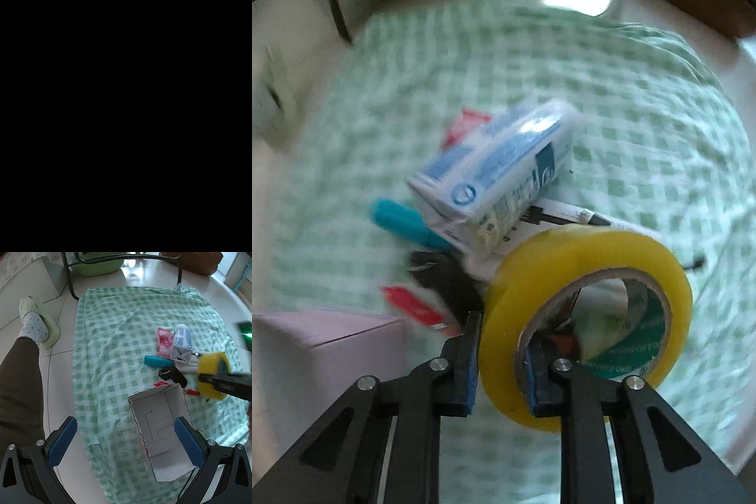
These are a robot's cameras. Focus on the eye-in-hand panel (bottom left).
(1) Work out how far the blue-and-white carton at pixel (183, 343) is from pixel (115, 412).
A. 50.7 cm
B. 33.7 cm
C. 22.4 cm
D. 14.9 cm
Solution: C.
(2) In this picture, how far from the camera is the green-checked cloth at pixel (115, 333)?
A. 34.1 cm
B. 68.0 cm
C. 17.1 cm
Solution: A.
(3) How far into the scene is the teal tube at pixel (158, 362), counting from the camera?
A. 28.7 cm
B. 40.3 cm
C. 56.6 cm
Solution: A.
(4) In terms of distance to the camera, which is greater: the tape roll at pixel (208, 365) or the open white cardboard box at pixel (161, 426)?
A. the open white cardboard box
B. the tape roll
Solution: A.
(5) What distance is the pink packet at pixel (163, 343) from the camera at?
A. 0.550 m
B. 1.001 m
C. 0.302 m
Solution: C.
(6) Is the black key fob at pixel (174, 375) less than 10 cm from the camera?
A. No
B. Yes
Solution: A.
